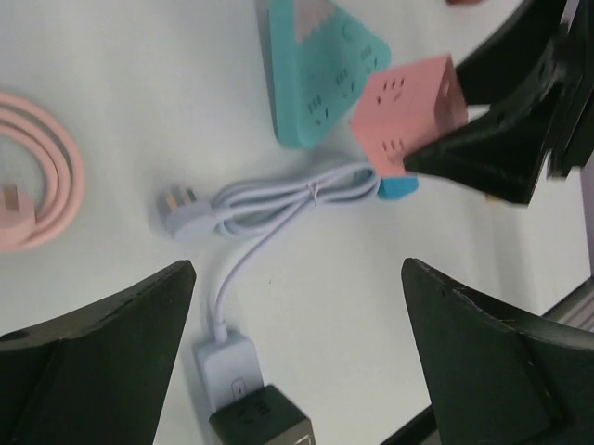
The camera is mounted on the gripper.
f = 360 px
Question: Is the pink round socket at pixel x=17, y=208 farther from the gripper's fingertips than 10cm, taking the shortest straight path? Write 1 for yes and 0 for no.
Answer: 1

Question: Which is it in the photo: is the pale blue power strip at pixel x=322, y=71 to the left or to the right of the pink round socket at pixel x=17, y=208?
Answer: right

